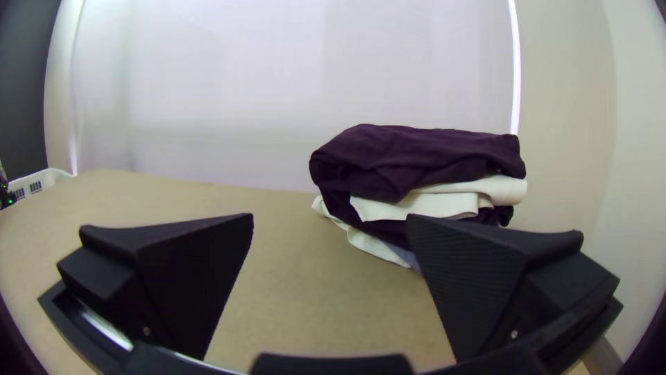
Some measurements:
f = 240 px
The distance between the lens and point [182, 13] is 55.6 centimeters.
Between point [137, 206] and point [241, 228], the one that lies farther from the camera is point [137, 206].
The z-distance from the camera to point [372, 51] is 57.6 centimeters.
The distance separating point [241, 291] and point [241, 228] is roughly 20.4 centimeters.
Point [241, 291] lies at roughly 23.3 centimeters from the camera.
